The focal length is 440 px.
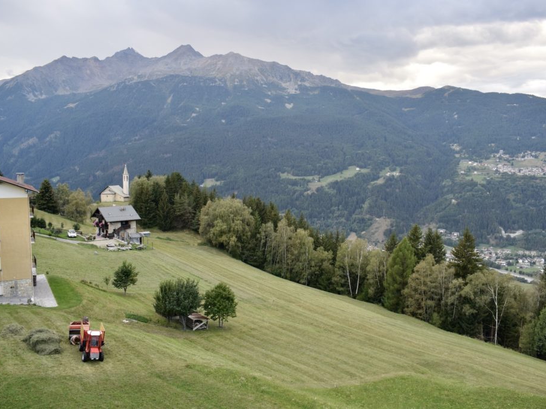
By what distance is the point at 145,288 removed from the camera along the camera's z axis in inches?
1897

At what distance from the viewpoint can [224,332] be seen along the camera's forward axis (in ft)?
123

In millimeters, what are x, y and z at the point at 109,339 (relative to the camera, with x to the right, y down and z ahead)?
(-9766, 8098, 26744)

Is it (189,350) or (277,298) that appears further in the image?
(277,298)

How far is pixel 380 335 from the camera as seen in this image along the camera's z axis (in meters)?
45.2

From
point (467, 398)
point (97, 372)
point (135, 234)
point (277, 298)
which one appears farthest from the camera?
point (135, 234)

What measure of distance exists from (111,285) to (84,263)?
26.3 ft

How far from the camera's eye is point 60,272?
45.9 m

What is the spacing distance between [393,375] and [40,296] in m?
28.3

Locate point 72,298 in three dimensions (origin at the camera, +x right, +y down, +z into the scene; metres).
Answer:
(-16.00, 7.53, 35.86)

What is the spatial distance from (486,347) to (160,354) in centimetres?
4086

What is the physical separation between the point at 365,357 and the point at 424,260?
3806 cm

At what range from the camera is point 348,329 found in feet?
148

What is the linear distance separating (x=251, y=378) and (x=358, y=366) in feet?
38.8

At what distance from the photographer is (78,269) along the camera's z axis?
49464mm

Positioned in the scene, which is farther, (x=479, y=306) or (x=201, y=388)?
(x=479, y=306)

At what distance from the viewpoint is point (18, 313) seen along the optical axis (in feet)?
97.0

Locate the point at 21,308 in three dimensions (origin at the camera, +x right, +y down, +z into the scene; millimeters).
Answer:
(-17272, 7168, 30852)

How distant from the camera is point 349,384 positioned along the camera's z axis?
29.2 m

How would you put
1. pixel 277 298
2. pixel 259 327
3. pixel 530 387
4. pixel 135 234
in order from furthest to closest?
1. pixel 135 234
2. pixel 277 298
3. pixel 259 327
4. pixel 530 387

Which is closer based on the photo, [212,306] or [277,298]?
[212,306]

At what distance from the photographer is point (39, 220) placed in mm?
74472

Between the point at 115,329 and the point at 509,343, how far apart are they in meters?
55.9
